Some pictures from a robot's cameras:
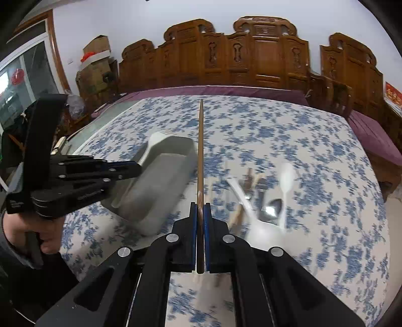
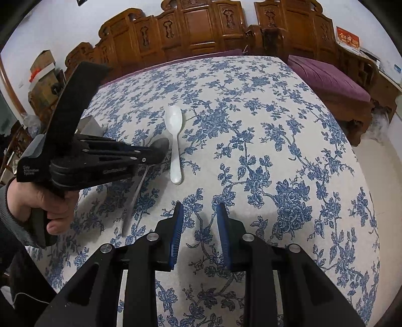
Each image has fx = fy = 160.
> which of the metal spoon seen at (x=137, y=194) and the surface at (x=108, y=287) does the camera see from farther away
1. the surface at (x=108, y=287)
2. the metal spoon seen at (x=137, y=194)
2. the metal spoon seen at (x=137, y=194)
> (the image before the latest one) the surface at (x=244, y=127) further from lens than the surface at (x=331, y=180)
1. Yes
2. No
1. Yes
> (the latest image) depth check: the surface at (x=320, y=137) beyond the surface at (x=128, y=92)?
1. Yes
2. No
2. No
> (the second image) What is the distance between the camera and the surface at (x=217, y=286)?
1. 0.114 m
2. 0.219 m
1. 0.114 m
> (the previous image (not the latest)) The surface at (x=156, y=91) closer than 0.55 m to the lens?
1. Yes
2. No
2. No
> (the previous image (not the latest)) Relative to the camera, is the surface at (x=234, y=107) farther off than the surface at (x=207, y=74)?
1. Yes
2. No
2. No
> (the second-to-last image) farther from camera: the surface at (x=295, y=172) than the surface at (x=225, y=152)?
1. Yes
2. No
2. No
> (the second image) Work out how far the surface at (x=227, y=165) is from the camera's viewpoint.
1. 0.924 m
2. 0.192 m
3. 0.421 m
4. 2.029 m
2. 0.192 m
